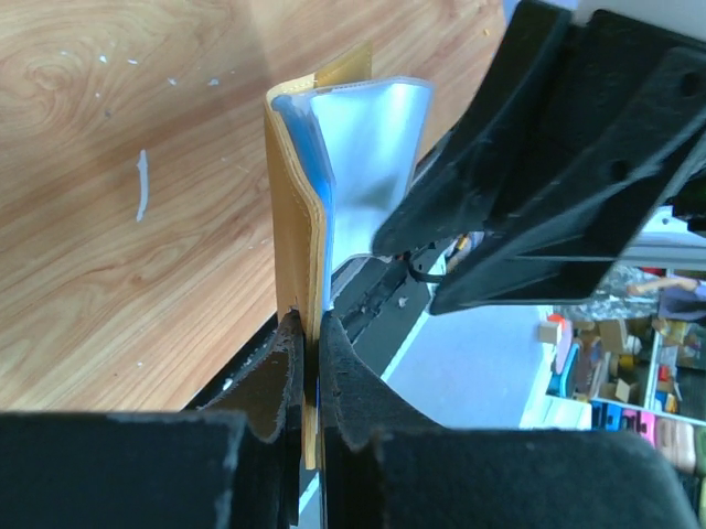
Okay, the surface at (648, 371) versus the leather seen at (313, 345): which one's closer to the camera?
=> The leather seen at (313, 345), it seems.
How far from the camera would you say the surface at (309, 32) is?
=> I'd say 12.2 inches.
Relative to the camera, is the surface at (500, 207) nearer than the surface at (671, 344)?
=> Yes.
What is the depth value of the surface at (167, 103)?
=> 8.9 inches from the camera.
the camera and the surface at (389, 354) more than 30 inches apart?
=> No.
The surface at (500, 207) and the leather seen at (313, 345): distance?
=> approx 6.0 inches
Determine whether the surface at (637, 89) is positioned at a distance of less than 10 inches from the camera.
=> Yes.
